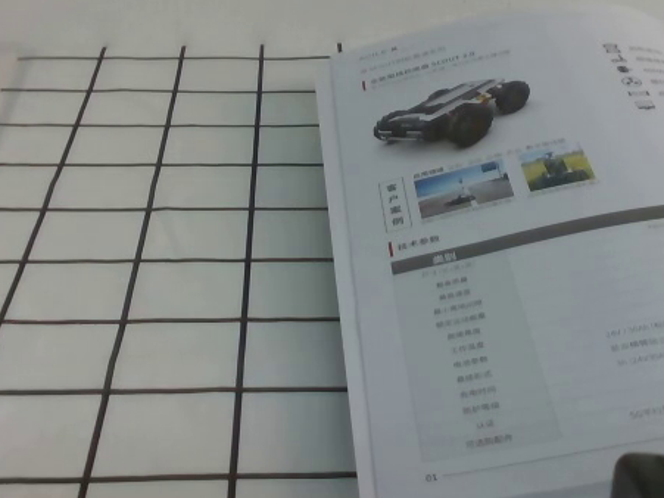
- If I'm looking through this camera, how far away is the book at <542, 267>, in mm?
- Around 325 millimetres.
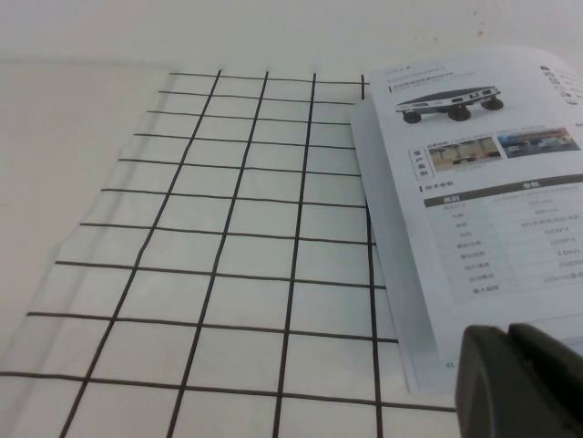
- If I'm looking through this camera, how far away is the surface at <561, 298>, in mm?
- Around 273 millimetres.
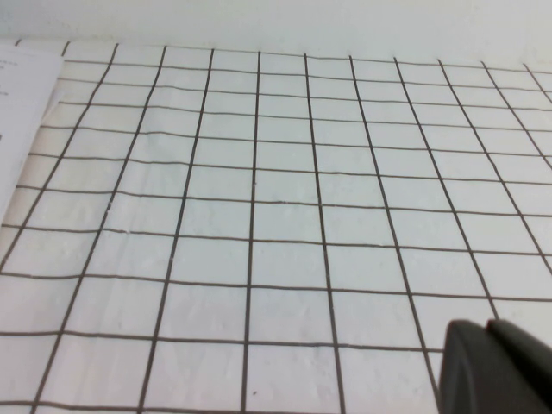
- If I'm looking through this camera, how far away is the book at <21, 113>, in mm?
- Around 403 millimetres.
